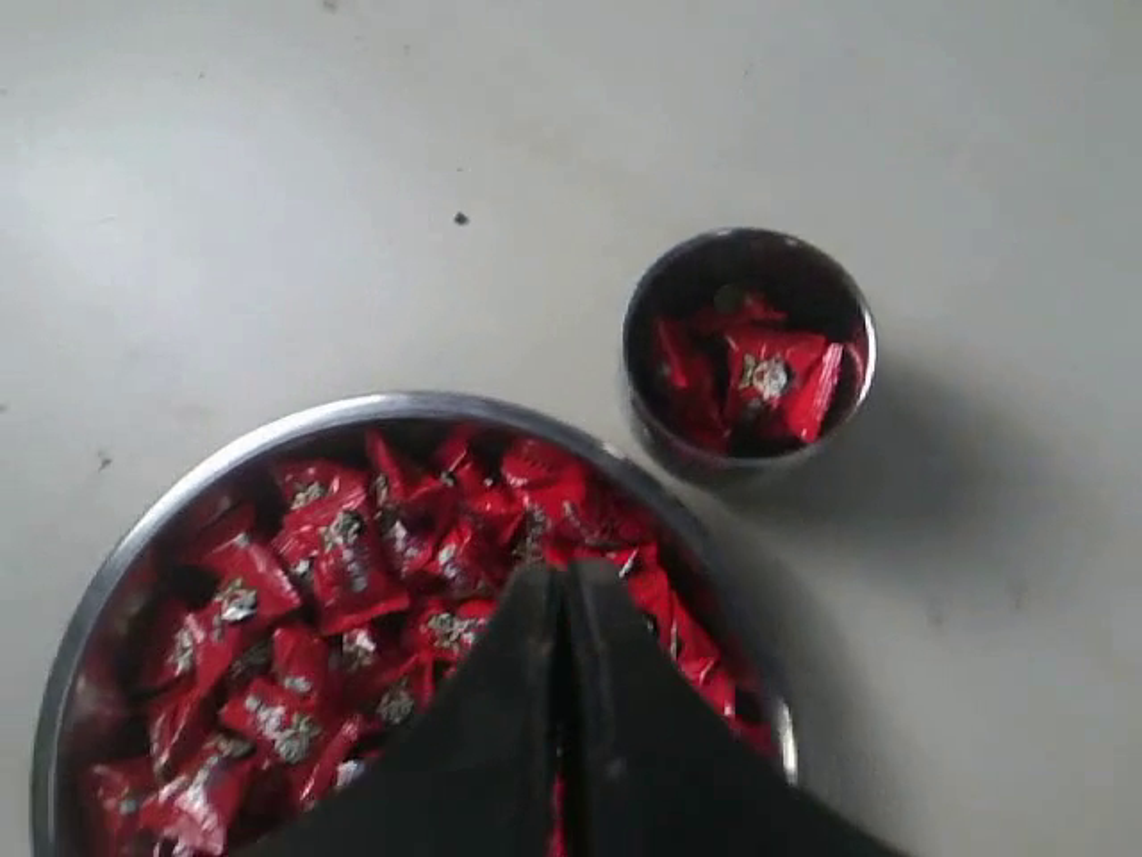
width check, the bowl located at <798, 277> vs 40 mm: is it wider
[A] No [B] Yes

[B] Yes

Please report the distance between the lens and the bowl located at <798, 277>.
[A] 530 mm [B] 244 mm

[B] 244 mm

